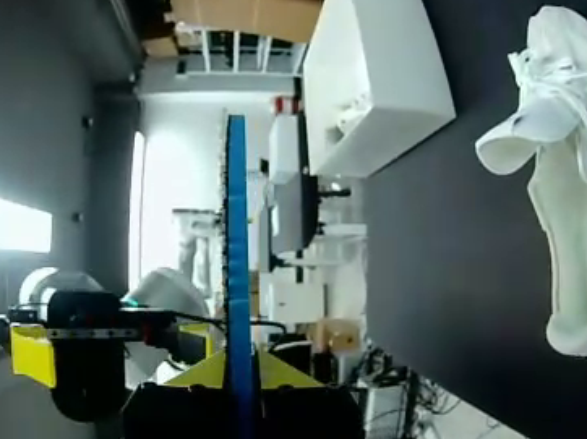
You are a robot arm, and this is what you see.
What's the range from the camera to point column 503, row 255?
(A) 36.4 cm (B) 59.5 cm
A
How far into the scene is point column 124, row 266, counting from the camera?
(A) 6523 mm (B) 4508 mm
B
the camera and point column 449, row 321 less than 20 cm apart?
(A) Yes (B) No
B
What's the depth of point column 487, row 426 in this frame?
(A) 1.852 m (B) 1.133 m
B
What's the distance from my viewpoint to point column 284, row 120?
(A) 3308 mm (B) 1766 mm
B
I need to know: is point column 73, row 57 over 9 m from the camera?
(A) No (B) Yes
A
